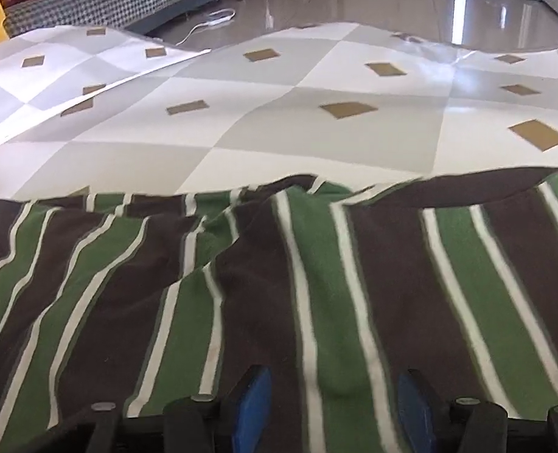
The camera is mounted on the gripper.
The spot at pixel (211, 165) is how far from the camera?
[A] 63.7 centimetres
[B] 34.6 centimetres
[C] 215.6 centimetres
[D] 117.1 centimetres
B
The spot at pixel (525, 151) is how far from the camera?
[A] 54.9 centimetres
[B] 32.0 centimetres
B
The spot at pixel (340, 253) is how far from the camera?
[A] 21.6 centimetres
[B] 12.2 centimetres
A
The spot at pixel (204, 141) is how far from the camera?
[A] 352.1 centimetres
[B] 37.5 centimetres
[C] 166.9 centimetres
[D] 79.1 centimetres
B
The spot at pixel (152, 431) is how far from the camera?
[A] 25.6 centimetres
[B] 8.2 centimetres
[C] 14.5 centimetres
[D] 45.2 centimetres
B
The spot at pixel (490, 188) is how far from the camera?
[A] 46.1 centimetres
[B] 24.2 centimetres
B
